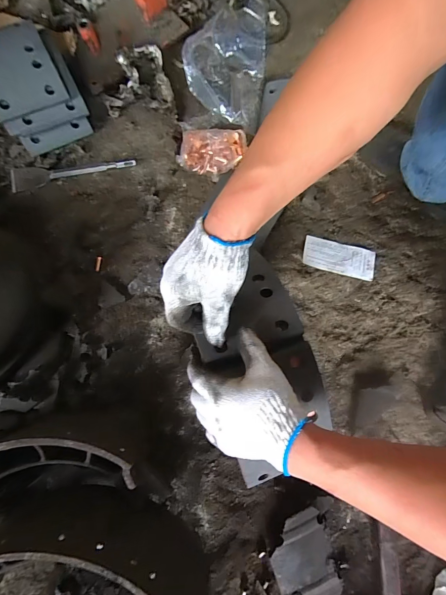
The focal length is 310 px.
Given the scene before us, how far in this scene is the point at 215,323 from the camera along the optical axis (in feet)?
1.127

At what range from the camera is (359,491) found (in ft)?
0.862

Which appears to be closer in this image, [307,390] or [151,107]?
[307,390]

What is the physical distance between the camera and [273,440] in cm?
29.2

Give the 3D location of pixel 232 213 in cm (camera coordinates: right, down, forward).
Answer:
(1.1, -7.6, 30.1)

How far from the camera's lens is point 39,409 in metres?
0.504

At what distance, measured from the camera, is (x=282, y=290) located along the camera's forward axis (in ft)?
1.327

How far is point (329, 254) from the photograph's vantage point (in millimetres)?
594

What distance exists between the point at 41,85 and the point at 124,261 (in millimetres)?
347

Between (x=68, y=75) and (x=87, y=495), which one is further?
(x=68, y=75)

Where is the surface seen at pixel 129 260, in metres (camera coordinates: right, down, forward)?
(-0.172, -0.064, 0.611)

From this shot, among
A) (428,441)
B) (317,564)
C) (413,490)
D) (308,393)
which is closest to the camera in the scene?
(413,490)

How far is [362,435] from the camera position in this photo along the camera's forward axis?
0.490m

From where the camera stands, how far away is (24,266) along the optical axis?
1.815ft

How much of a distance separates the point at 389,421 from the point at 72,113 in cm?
82.7

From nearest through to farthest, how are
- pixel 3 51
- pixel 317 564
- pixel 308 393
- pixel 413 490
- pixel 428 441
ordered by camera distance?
pixel 413 490, pixel 308 393, pixel 317 564, pixel 428 441, pixel 3 51

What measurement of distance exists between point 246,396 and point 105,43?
2.658 feet

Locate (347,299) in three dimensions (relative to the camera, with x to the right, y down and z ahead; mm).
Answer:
(237, 8, 573)

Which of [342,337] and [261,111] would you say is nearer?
[342,337]

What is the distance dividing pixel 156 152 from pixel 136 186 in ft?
0.273

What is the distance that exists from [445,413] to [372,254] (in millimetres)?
309

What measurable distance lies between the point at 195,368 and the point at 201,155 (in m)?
0.458

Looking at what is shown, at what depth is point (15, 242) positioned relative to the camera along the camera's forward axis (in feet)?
1.909
